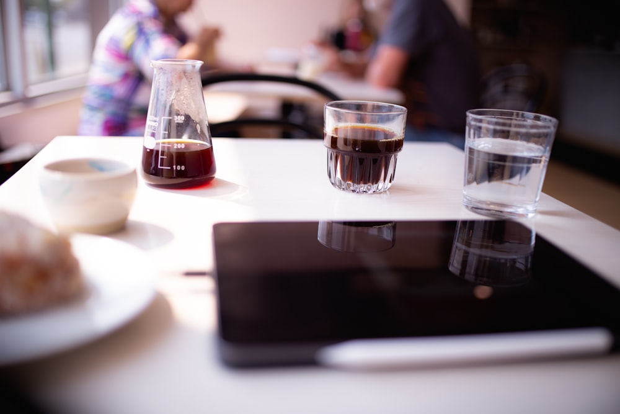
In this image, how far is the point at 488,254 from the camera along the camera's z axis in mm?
568

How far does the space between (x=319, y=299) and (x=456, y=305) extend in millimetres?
113

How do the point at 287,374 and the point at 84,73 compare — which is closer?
the point at 287,374

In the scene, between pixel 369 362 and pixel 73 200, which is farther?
pixel 73 200

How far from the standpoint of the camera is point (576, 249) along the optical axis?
24.6 inches

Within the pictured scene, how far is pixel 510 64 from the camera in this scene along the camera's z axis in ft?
18.0

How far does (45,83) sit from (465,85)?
8.05 feet

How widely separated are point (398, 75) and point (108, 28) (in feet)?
4.20

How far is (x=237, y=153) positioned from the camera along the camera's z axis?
3.29 ft

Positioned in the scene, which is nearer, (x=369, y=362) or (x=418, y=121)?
(x=369, y=362)

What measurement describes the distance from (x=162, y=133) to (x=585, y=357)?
1.94 ft

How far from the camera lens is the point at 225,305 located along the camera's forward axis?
1.33ft

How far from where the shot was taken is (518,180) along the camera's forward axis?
717 mm

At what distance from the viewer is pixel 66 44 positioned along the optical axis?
3.61 meters

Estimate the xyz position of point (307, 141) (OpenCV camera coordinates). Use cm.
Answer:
(-1, -15, 116)

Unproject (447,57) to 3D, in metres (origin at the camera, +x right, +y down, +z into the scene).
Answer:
(0.62, -0.67, 2.34)

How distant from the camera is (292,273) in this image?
0.47m

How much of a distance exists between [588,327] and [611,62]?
5.01 m

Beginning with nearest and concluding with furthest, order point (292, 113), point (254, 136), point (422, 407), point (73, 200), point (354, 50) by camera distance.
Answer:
1. point (422, 407)
2. point (73, 200)
3. point (254, 136)
4. point (292, 113)
5. point (354, 50)

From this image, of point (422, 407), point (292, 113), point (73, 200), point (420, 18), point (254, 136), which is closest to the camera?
point (422, 407)

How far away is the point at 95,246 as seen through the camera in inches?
19.2

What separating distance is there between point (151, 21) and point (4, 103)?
1.02 metres

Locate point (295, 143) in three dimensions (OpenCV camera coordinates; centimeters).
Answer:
(-3, -14, 113)
